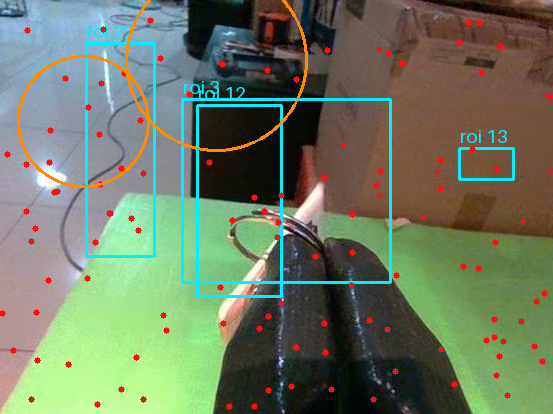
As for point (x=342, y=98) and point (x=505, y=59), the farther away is point (x=342, y=98).
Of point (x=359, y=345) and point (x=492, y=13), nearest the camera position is point (x=359, y=345).
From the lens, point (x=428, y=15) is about 43.8 cm away.
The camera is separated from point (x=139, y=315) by 37.1 cm.
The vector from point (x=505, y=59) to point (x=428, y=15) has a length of 10.2 cm.
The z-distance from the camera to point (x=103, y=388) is 31.1 cm.
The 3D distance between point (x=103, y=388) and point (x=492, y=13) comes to 55.6 cm.
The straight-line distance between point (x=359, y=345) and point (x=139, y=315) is 34.3 cm.
